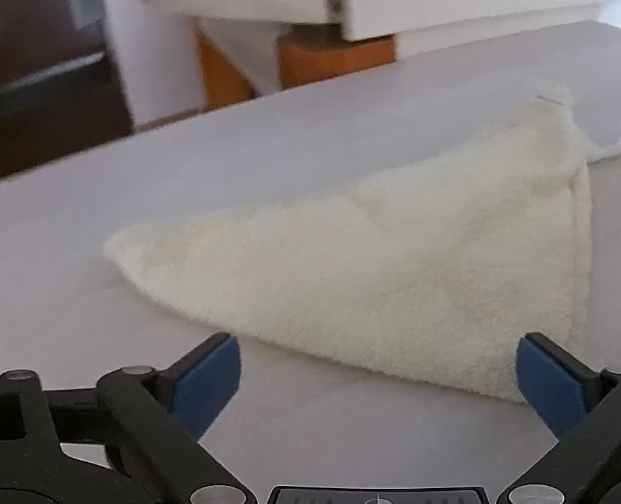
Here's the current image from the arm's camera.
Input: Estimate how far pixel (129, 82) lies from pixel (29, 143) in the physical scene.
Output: 72.6 cm
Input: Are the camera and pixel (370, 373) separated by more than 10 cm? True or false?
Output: true
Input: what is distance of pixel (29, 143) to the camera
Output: 216.7 cm
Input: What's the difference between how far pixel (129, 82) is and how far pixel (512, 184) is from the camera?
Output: 158.4 cm
